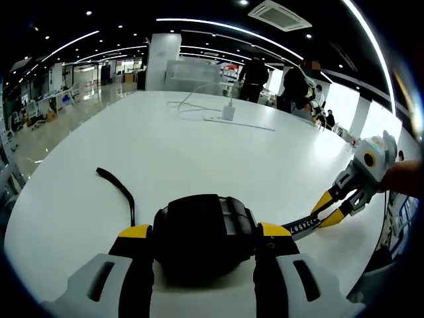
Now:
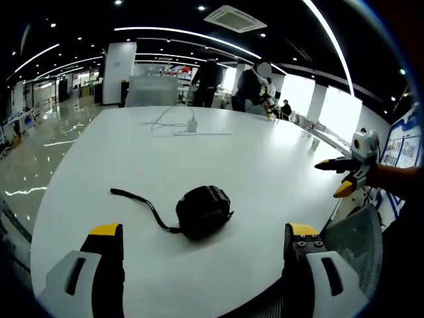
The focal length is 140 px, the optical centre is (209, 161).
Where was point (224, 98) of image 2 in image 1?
[269, 99]
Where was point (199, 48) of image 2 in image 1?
[245, 46]
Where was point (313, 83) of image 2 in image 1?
[358, 95]
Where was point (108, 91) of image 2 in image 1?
[151, 78]
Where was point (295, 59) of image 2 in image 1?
[341, 66]
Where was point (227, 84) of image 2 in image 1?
[273, 86]
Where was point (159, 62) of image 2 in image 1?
[206, 57]
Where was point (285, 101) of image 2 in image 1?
[329, 111]
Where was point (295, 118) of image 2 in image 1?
[338, 131]
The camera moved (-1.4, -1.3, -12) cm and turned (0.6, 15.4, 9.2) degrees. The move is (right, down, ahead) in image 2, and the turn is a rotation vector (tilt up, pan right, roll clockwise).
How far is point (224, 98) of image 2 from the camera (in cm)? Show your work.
Match in image 1: (269, 99)
Lens distortion: too large to triangulate
Depth ≈ 323.6 cm
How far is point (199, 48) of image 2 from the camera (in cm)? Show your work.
Match in image 1: (245, 46)
Lens distortion: too large to triangulate
Depth ≈ 434.5 cm
